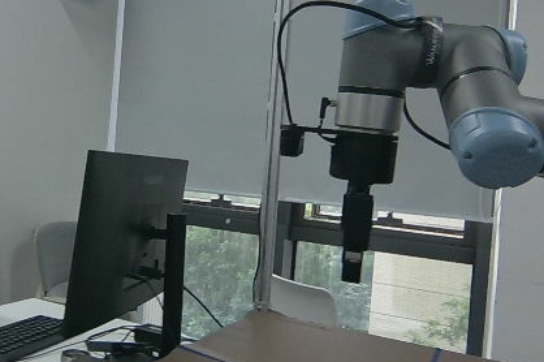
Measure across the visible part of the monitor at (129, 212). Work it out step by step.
True span ≈ 31.5 cm
Endpoints: (122, 315), (133, 156)
Span in pixels = sqrt((133 - 122)^2 + (315 - 156)^2) = 159 px
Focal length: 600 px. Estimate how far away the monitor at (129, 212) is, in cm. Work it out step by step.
Distance from the camera = focal length * true span / span in pixels = 600 * 31.5 / 159 = 118.9 cm
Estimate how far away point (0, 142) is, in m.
2.314
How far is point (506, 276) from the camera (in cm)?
227.0
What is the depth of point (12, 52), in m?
2.334
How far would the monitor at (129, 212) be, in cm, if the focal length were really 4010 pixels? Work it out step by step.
Distance from the camera = focal length * true span / span in pixels = 4010 * 31.5 / 159 = 794.4 cm
